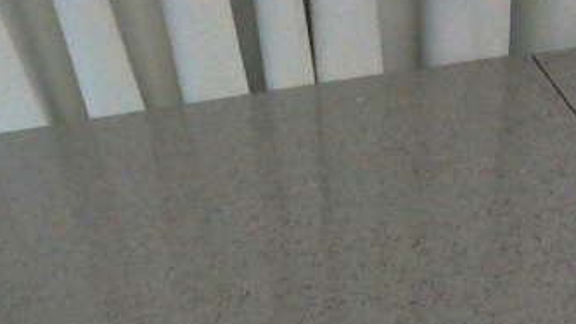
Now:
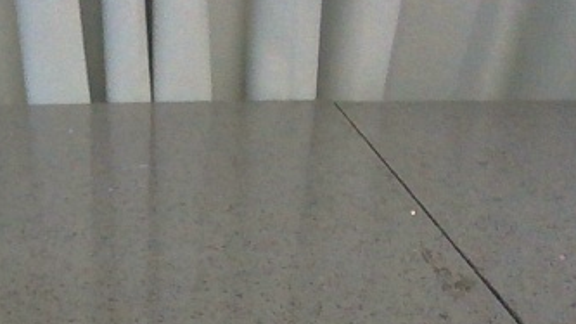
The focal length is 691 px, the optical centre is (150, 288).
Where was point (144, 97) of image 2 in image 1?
[307, 79]
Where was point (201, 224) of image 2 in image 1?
[384, 269]
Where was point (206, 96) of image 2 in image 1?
[377, 68]
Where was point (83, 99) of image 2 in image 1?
[241, 90]
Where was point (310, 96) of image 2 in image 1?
[501, 50]
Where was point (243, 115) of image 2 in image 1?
[421, 91]
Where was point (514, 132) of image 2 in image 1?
out of view
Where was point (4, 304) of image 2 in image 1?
out of view
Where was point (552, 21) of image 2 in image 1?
out of view
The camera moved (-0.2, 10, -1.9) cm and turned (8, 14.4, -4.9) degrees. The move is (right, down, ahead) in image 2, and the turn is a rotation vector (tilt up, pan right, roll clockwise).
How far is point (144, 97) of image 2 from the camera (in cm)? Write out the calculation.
In image 1: (307, 79)
Lens distortion: small
Without the rotation = (307, 79) rotated by (-8, -14.4, 4.9) degrees = (141, 191)
Disparity in y = 191 - 97 = 94 px
Pixels from centre = 191 - 288 = -97 px
Depth = (focal length * move down - pixels from centre * move ahead) / disparity = (691 * 10 - (-97) * (-1.9)) / 94 = (6910 - 184.3) / 94 = 6725.7 / 94 = 71.5 cm
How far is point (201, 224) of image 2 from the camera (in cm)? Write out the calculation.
In image 1: (384, 269)
Lens distortion: small
Without the rotation = (384, 269) rotated by (-8, -14.4, 4.9) degrees = (200, 377)
Disparity in y = 377 - 224 = 153 px
Pixels from centre = 377 - 288 = 89 px
Depth = (focal length * move down - pixels from centre * move ahead) / disparity = (691 * 10 - 89 * (-1.9)) / 153 = (6910 - (-169.1)) / 153 = 7079.1 / 153 = 46.3 cm
